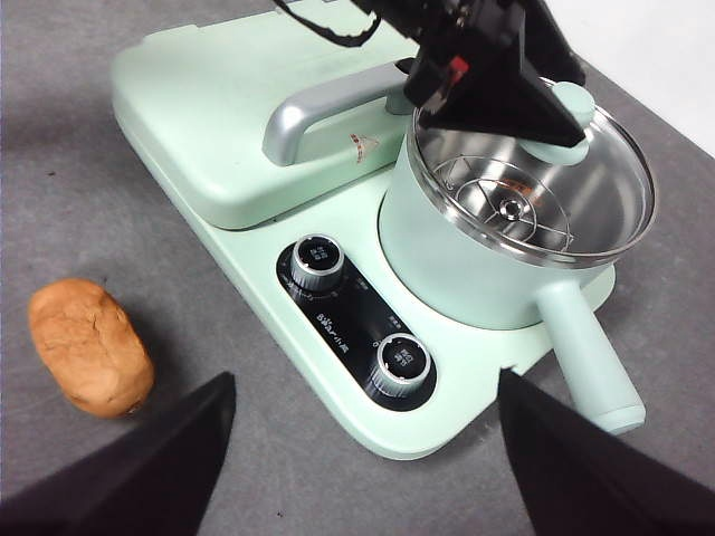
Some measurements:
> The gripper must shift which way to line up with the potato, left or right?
Left
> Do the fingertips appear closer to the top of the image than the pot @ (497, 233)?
No
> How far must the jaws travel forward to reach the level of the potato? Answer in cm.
15.2 cm
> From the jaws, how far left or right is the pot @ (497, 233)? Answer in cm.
6.9 cm to the right
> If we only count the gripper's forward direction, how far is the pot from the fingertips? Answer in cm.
15.3 cm
